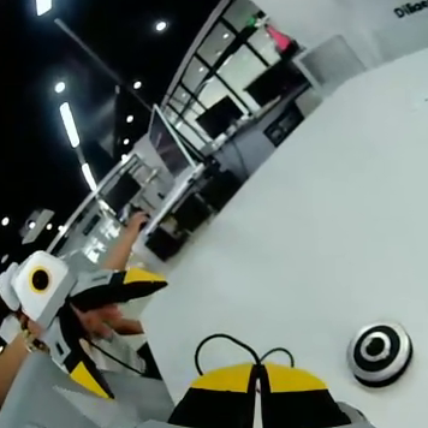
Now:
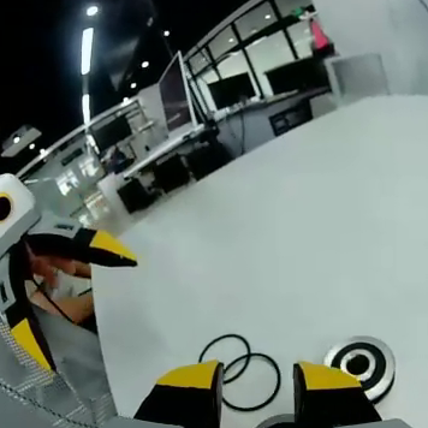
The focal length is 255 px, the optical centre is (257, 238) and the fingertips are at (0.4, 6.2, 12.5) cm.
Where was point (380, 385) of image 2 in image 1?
[397, 361]
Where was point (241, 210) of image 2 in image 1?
[261, 233]
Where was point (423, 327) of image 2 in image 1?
out of view
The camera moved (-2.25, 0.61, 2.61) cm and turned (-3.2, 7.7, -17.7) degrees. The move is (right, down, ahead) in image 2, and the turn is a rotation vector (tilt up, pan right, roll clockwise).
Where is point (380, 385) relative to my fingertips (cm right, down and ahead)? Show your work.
Same point in image 1: (397, 361)
Lens distortion: too large to triangulate
Depth by eye ≈ 10.3 cm
Right of the camera ≈ 6.2 cm
Down from the camera ≈ 7.5 cm
Offset = (right, down, depth) − fingertips = (6.2, 7.5, 10.3) − (0.4, 6.2, 12.5) = (5.8, 1.3, -2.2) cm
Between the fingers? no
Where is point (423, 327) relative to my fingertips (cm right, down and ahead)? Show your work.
Same point in image 1: out of view, so can't triangulate
Depth by eye ≈ 13.3 cm
Right of the camera ≈ 10.8 cm
Down from the camera ≈ 5.8 cm
Offset = (right, down, depth) − fingertips = (10.8, 5.8, 13.3) − (0.4, 6.2, 12.5) = (10.4, -0.4, 0.8) cm
Between the fingers? no
